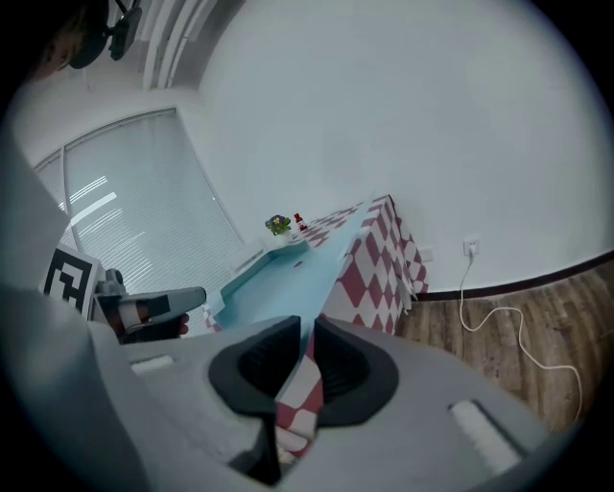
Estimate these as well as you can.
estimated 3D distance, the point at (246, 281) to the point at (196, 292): 345 mm
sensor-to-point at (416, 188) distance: 539 mm
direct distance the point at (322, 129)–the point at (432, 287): 1096 mm
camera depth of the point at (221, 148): 965 mm
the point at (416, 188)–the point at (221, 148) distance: 1399 mm
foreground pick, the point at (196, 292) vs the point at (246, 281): the point at (196, 292)
